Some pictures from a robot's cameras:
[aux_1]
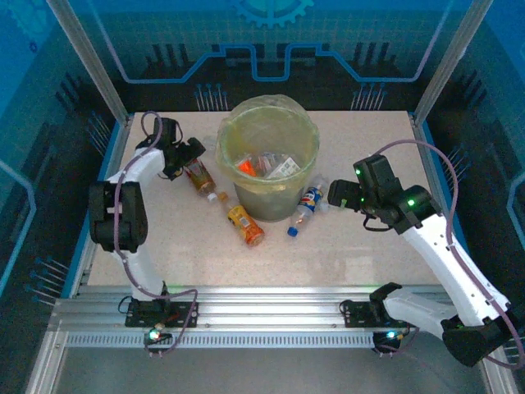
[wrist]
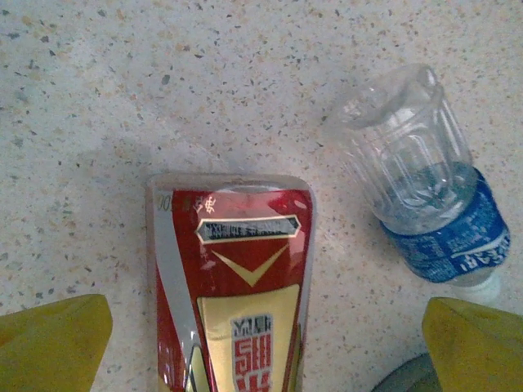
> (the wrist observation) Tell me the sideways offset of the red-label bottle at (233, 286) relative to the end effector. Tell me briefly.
Should be 0.011 m left.
